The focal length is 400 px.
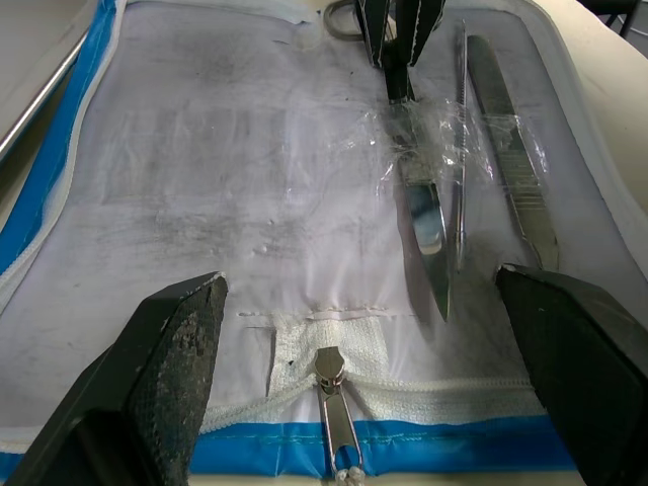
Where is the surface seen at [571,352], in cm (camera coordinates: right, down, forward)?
(4.3, 2.0, 6.9)

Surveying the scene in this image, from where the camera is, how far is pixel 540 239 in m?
0.110

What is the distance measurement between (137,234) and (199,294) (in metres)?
0.047

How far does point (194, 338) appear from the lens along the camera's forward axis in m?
0.077

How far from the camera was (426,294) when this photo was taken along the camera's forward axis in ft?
0.335

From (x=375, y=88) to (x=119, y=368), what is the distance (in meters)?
0.124

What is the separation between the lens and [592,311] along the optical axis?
67 millimetres

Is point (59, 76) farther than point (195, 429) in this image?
Yes

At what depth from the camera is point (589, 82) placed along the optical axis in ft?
0.492

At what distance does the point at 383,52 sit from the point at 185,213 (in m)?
0.085

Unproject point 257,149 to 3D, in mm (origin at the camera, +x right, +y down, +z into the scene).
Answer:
(-22, -31, 133)

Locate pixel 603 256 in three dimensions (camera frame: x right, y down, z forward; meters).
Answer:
(0.075, 0.004, 0.106)

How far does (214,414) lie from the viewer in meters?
0.087

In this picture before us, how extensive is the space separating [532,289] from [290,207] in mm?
68

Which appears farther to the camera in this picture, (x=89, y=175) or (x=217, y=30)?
(x=217, y=30)

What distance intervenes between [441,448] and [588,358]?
1.39 inches

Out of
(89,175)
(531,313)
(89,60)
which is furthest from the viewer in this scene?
(89,60)

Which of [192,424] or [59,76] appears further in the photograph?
[59,76]

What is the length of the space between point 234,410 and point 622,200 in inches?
4.78

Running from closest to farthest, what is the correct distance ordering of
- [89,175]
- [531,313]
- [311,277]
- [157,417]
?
[157,417] → [531,313] → [311,277] → [89,175]

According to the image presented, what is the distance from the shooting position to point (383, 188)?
0.394 ft

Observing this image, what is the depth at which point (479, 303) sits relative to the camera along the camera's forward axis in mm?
100

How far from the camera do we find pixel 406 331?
0.097 metres
